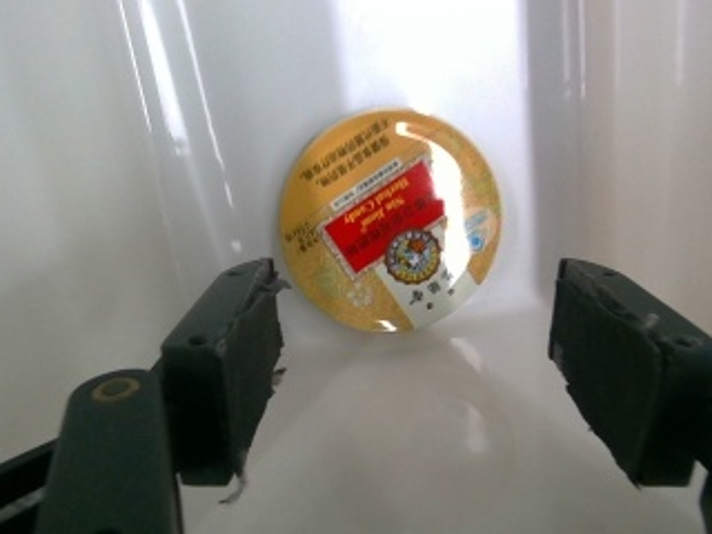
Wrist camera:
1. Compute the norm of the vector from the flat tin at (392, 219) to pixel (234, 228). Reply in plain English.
That's roughly 5.8 cm.
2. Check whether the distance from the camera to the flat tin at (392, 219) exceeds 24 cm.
Nope
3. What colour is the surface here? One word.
White
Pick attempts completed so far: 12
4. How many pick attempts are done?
12 pick attempts have been completed.
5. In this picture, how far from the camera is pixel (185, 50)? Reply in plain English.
Looks like 15.4 cm.
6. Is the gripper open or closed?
The gripper is open.
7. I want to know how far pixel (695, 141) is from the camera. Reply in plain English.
Roughly 17.3 cm from the viewpoint.
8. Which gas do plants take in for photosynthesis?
Carbon dioxide
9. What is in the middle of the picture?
It is a round yellow tin of herbal candy.
